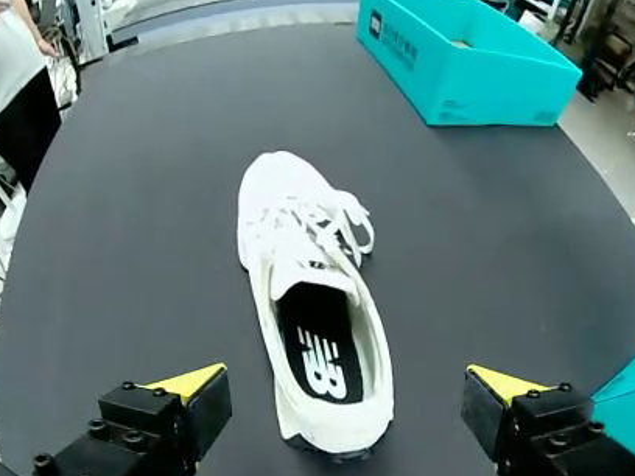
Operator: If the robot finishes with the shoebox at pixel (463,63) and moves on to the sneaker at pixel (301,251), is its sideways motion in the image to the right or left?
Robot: left
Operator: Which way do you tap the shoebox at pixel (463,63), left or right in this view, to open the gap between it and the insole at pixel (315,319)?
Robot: right
